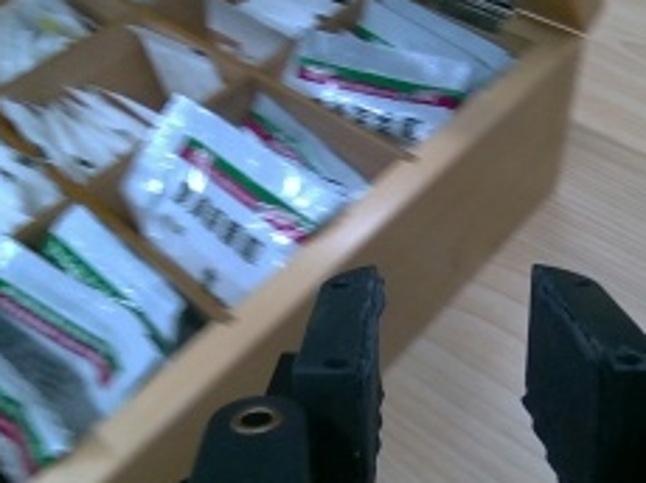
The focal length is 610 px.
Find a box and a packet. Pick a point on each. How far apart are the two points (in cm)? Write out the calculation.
Box: pixel (459, 186), depth ≈ 18.9 cm
Packet: pixel (394, 88), depth ≈ 19.6 cm
Gap in the image plane ≈ 3.8 cm
Depth gap = 19.6 − 18.9 = 0.7 cm
Distance = √(gap in the image plane² + depth gap²) = √(3.8² + 0.7²) = 3.9 cm
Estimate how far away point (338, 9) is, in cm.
22.4
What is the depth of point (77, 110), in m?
0.216
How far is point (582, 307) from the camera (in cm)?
8.5
